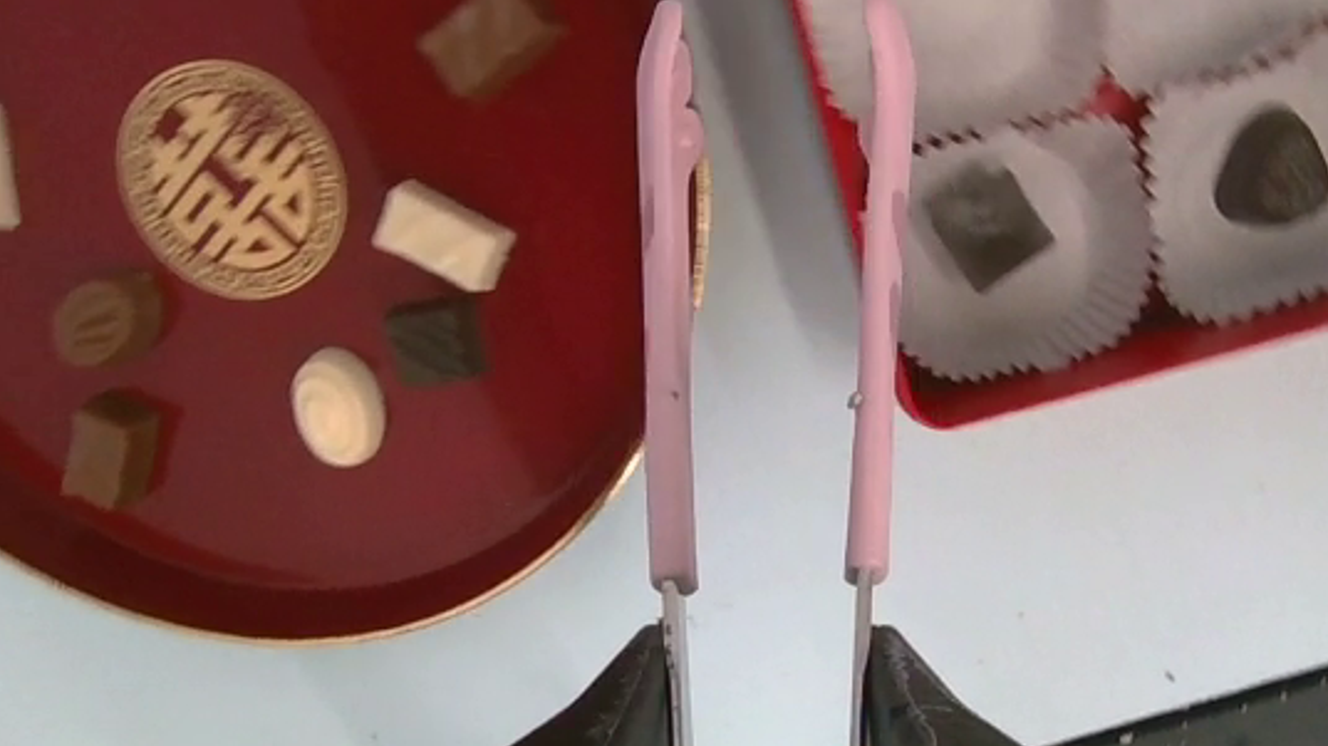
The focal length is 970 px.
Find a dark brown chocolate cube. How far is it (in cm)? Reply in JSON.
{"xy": [115, 442], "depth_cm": 31.7}
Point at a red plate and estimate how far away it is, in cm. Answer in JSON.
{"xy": [253, 541], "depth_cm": 34.9}
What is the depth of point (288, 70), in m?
0.289
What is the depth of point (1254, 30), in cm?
26.8
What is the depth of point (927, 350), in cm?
29.3
